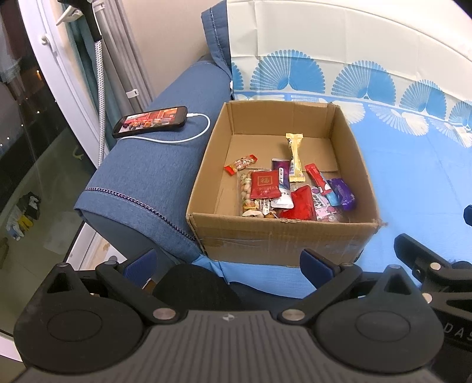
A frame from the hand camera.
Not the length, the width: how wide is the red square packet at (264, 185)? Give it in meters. The red square packet at (264, 185): about 0.052 m.
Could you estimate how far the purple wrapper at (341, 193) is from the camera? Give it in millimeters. Maybe 365 mm.
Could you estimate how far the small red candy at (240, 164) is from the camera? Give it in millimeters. Its depth is about 475 mm.
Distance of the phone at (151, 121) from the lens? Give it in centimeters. About 40.3 cm from the camera.
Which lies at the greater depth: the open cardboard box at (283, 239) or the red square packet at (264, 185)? I'd go with the red square packet.
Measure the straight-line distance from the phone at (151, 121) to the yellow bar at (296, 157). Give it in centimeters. They're about 30.6 cm apart.
